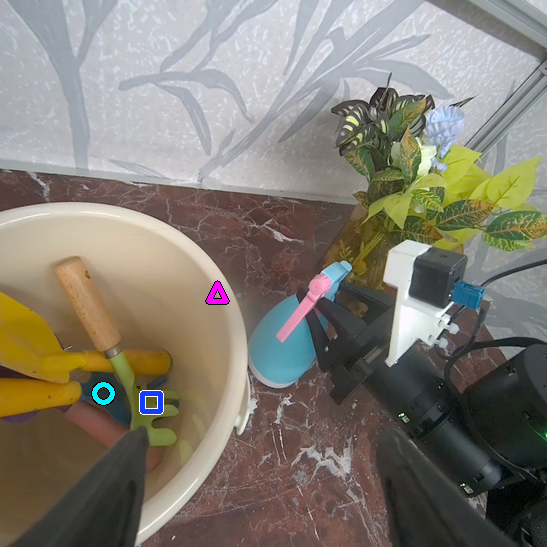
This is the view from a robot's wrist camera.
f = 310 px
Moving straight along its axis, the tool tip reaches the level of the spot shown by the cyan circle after 143 mm.
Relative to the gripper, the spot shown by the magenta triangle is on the left.
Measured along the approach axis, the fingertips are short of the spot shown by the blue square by 166 mm.
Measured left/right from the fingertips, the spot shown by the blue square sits 113 mm to the left.
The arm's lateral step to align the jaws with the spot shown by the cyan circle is 144 mm to the left.
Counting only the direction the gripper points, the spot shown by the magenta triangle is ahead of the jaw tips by 147 mm.
